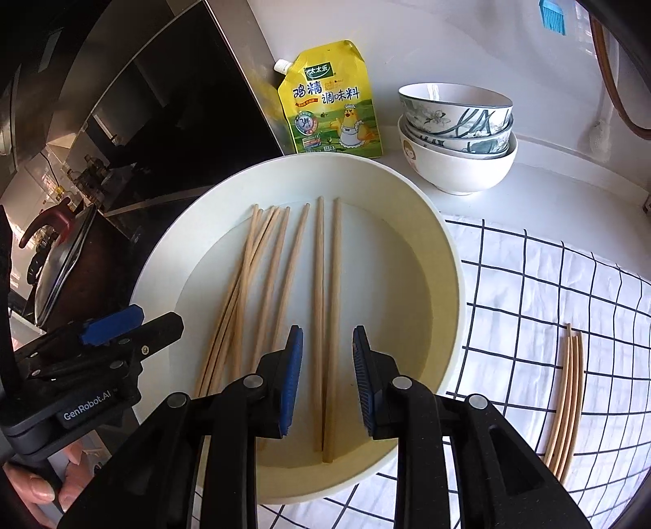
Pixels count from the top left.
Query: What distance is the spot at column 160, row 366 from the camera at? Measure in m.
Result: 0.202 m.
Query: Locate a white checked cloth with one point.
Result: column 529, row 293
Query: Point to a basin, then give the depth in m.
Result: column 452, row 261, 0.134 m
